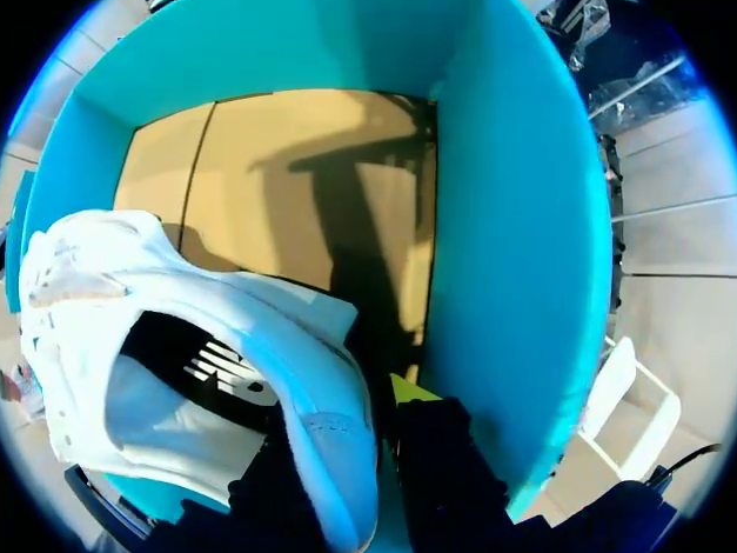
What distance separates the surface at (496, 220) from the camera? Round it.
9 centimetres.
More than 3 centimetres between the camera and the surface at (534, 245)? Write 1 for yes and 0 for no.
1
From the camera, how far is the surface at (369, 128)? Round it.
17 centimetres.
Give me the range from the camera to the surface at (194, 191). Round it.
17 centimetres.
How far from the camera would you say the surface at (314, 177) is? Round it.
17 centimetres.
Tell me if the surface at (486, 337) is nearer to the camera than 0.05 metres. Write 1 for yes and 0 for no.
0
